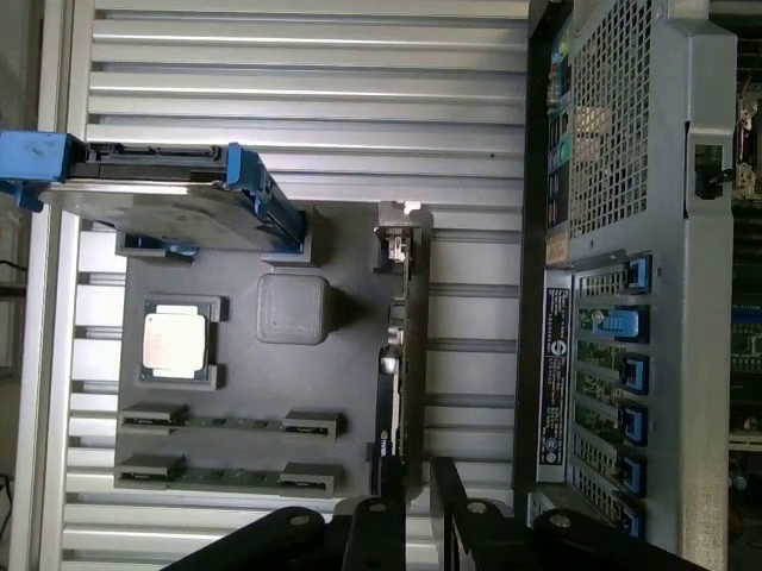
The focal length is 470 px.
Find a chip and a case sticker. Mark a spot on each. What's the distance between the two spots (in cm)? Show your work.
Chip: pixel (179, 338), depth ≈ 31.7 cm
Case sticker: pixel (555, 382), depth ≈ 31.5 cm
Gap across the image ≈ 25.6 cm
Depth gap = 31.7 − 31.5 = 0.2 cm
Straight-line distance = √(gap across the image² + depth gap²) = √(25.6² + 0.2²) = 25.6 cm
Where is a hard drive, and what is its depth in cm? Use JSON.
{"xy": [167, 204], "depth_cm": 20.6}
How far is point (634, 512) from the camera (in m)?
0.188
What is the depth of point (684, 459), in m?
0.164
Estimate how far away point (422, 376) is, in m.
0.328
